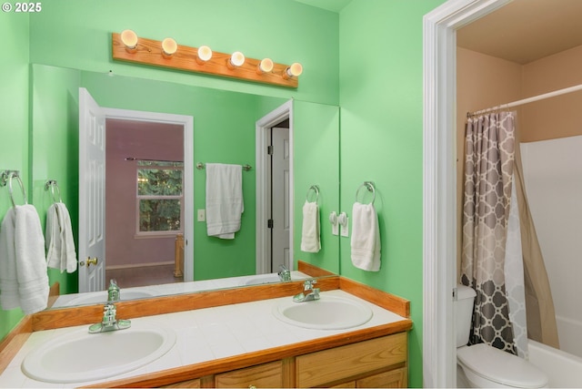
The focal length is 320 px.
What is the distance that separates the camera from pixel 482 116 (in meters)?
2.28

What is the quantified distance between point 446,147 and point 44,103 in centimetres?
171

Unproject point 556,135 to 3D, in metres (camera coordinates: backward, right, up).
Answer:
(-2.53, 2.07, 0.46)

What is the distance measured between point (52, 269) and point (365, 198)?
1502 mm

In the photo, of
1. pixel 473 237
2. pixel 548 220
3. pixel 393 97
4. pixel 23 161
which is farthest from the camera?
pixel 548 220

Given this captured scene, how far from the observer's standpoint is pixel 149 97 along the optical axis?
1.57 metres

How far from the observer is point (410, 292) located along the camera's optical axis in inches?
59.2

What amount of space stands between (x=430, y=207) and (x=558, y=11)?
1.56 meters

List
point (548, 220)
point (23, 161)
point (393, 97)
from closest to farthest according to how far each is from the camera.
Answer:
point (23, 161) < point (393, 97) < point (548, 220)

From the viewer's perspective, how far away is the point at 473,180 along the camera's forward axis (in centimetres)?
217

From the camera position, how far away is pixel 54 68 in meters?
1.38

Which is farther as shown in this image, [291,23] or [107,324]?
[291,23]

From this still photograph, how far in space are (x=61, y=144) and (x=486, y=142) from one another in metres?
2.40

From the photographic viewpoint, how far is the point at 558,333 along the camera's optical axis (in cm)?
246

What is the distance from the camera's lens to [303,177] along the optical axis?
78.1 inches

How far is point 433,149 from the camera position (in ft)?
4.52

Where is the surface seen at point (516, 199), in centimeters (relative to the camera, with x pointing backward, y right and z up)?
(-198, 138, -3)

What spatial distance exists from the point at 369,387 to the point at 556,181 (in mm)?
2255

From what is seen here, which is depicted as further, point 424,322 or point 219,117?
point 219,117

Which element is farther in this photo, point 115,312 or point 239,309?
point 239,309

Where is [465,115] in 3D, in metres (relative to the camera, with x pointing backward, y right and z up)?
(-2.35, 1.26, 0.57)

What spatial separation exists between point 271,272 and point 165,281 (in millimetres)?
571

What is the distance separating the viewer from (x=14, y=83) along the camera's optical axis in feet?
3.90
